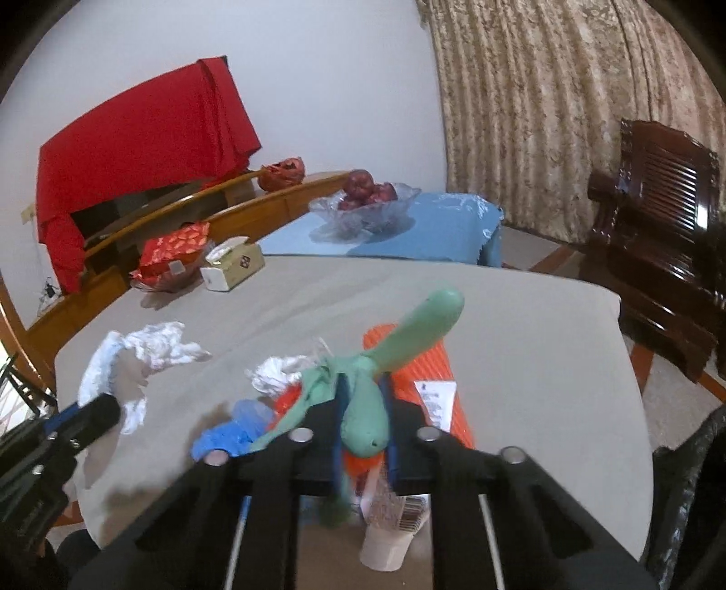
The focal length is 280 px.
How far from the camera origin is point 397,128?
1800mm

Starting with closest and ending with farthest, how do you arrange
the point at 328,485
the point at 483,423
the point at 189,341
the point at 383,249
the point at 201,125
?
the point at 328,485 → the point at 483,423 → the point at 189,341 → the point at 383,249 → the point at 201,125

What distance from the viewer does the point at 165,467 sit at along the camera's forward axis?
196 mm

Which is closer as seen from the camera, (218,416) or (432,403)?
(432,403)

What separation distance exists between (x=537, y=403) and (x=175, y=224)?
166.7 cm

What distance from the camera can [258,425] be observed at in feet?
0.591

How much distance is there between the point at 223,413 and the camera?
0.256 metres

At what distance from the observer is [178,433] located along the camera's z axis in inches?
9.23

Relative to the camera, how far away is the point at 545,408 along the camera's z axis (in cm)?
20.1

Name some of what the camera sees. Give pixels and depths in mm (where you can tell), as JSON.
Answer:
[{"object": "blue crumpled wad", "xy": [227, 431], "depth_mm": 165}, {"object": "small white wad", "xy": [277, 372], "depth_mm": 229}, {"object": "black-lined bin", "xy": [694, 490]}, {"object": "orange foam net", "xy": [427, 363]}, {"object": "grey worktop", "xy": [522, 318], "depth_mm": 307}, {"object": "green rubber glove", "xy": [381, 363], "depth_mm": 142}]

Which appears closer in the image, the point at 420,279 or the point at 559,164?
the point at 420,279

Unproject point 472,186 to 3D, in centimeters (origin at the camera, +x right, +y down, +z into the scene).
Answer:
(93.6, -105.0, 210.0)

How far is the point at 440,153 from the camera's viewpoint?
6.979 ft

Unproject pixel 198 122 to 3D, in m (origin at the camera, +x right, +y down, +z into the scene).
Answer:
(-0.751, -0.853, 0.897)

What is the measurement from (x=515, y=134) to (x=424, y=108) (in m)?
0.786

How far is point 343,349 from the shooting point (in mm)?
316

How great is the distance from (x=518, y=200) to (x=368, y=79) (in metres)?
1.446

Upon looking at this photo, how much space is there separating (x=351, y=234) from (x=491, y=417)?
19.49 inches
